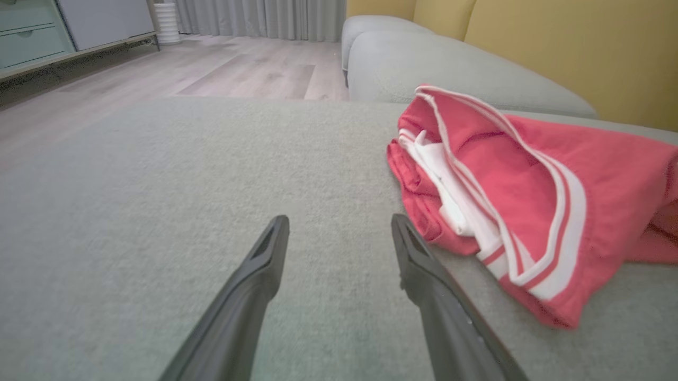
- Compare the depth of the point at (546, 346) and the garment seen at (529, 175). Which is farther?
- The garment seen at (529, 175).
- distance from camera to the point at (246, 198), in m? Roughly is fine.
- Roughly 0.19 m.
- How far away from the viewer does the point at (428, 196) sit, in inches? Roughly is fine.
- Roughly 7 in.
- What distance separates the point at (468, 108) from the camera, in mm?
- Roughly 205 mm.
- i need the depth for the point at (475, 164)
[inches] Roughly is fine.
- Roughly 8 in.
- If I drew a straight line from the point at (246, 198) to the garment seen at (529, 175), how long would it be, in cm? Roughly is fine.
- Roughly 21 cm.
